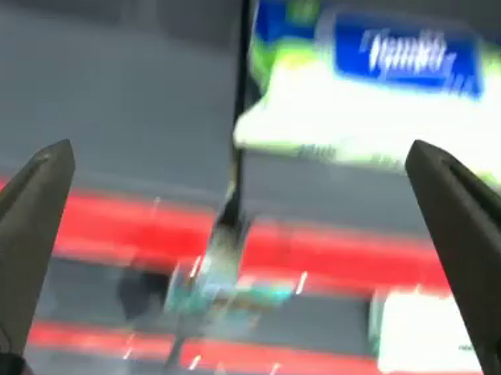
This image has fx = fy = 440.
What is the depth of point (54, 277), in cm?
60.1
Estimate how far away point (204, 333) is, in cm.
59.3
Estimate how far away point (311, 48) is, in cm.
27.5
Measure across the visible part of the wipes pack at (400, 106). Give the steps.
Physical size ≈ 10.2 cm
Opposite edges: (389, 168), (416, 19)
Apparent size = √((416 − 389)² + (168 − 19)²) = 151 px
